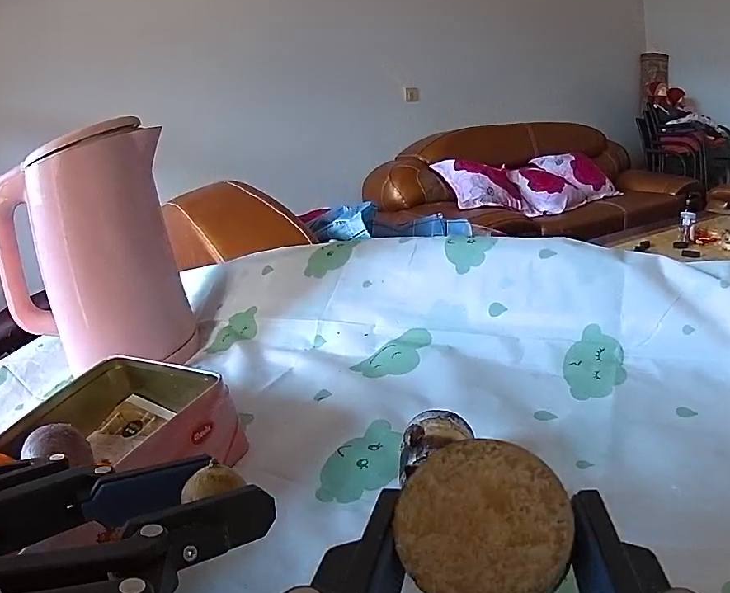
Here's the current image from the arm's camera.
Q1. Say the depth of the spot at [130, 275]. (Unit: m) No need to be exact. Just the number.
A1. 0.4

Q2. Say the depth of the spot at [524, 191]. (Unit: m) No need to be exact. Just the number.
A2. 2.5

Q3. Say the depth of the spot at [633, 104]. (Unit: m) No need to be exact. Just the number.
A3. 3.8

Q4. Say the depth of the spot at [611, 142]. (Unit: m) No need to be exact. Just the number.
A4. 3.5

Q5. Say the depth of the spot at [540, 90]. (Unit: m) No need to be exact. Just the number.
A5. 3.3

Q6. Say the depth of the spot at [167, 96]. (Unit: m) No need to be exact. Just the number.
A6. 2.3

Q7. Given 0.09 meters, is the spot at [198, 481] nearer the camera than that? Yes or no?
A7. no

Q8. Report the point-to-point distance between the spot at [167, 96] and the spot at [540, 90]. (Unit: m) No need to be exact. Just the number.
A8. 2.5

